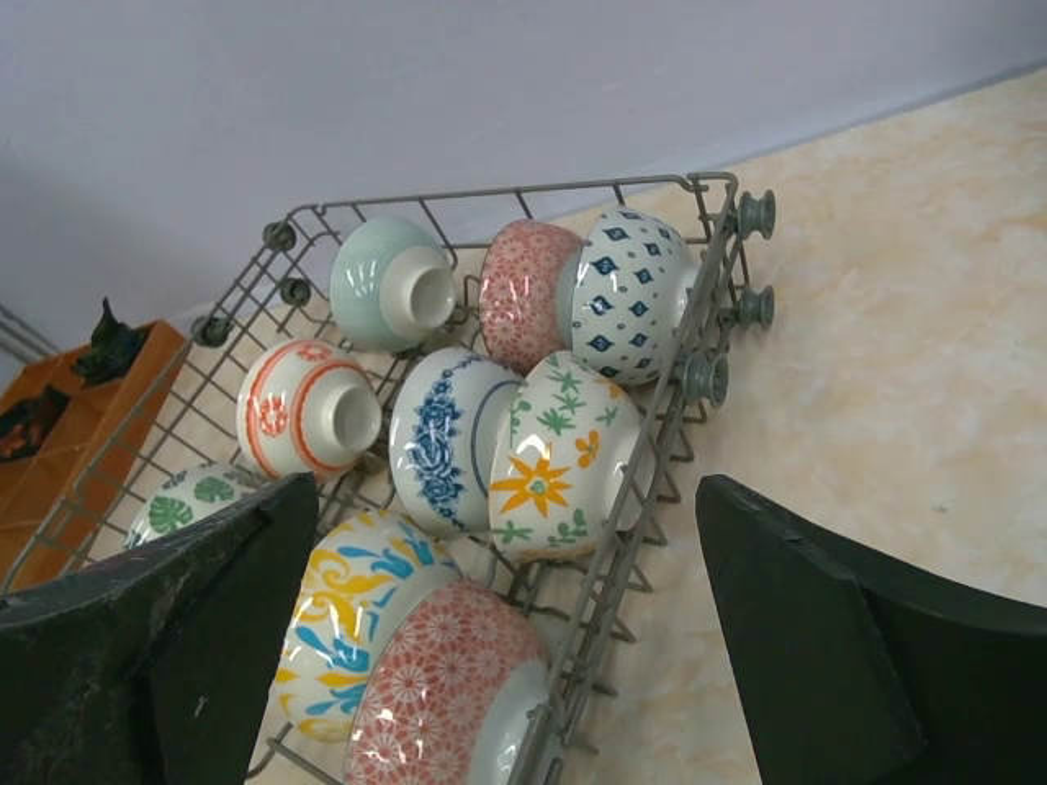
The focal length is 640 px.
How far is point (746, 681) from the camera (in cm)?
11.9
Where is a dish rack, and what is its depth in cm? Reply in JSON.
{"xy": [725, 295], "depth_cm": 42.5}
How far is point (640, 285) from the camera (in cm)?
35.7
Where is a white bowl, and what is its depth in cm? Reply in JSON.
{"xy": [452, 404], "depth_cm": 34.9}
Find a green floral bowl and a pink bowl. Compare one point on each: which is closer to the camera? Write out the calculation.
Green floral bowl: pixel (198, 491), depth ≈ 39.1 cm
Pink bowl: pixel (460, 677), depth ≈ 25.4 cm
Compare the depths: 25.4 < 39.1
Answer: pink bowl
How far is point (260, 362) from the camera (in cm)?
44.6
